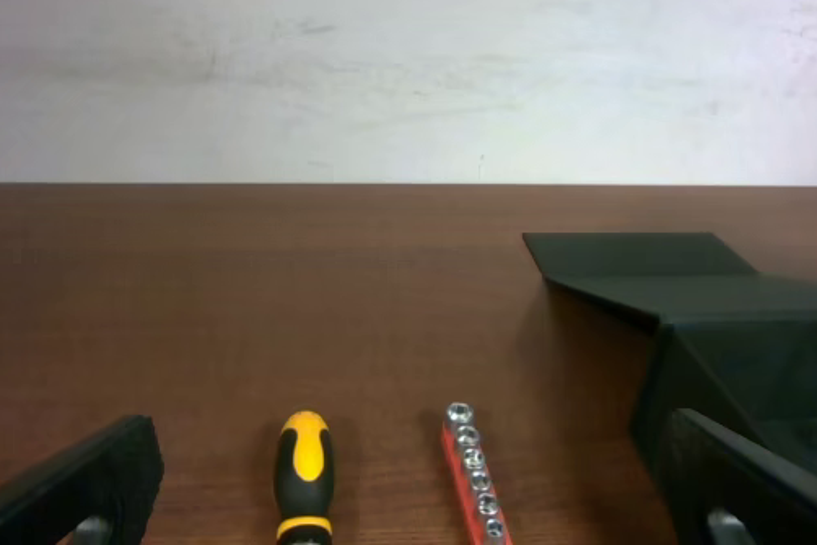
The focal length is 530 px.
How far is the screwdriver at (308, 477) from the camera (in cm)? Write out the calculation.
Actual size ≈ 2.8 cm
Opposite edges: (274, 477), (334, 477)
Size in the image = 334 - 274 = 60 px
Depth = focal length · actual size / size in the image = 530 · 2.8 / 60 = 24.7 cm
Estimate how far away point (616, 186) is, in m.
0.648
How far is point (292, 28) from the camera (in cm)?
52.7
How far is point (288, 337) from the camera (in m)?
0.378
